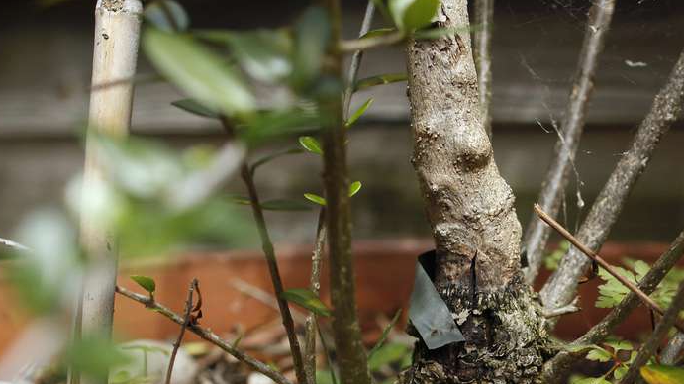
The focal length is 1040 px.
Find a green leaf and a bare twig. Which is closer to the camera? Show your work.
Green leaf: pixel (197, 71), depth ≈ 17.8 cm
Bare twig: pixel (583, 79), depth ≈ 33.8 cm
Comparison: 17.8 < 33.8
Closer to the camera: green leaf
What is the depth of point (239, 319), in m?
0.457
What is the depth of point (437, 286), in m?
0.294
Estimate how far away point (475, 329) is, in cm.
29.0
